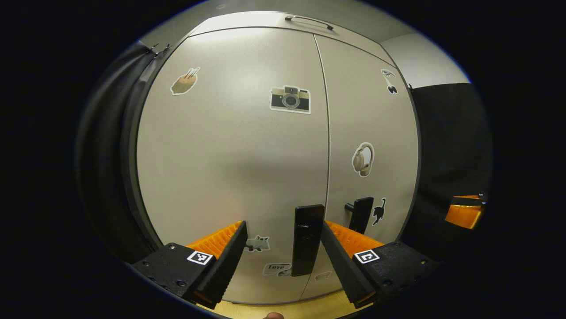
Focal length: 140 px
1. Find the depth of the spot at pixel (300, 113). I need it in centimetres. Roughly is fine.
14
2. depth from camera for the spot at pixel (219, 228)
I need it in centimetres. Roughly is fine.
13
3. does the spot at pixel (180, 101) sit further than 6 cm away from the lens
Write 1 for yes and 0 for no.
1
